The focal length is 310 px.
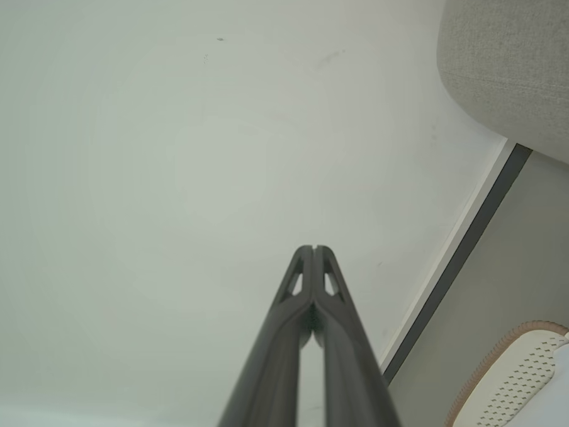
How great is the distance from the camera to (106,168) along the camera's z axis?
1.873ft

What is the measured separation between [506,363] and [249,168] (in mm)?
515

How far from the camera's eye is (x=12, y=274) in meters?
0.66

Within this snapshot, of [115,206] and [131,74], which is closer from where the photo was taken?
[131,74]

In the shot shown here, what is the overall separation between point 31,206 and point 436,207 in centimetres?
78.5

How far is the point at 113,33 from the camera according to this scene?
0.48 m

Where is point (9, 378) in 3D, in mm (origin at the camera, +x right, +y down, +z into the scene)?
(-720, 431, 799)

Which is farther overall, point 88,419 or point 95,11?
point 88,419

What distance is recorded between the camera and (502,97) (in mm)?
262

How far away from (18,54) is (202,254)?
0.43 metres

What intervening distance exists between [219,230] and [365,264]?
32.7 centimetres

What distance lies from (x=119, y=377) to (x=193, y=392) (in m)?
0.20

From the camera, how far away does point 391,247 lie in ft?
2.16

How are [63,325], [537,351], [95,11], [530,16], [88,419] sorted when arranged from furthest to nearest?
1. [88,419]
2. [63,325]
3. [95,11]
4. [537,351]
5. [530,16]

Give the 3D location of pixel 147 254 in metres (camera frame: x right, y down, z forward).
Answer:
(-0.282, 0.086, 0.651)

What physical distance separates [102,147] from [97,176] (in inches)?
2.23

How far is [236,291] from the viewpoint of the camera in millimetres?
698

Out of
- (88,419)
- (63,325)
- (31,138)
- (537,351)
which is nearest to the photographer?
(537,351)

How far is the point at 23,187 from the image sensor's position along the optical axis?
1.904 ft

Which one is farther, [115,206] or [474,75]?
[115,206]

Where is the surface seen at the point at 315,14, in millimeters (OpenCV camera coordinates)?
(46, -298, 472)

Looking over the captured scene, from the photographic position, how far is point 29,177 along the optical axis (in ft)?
1.88

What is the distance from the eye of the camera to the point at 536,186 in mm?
535
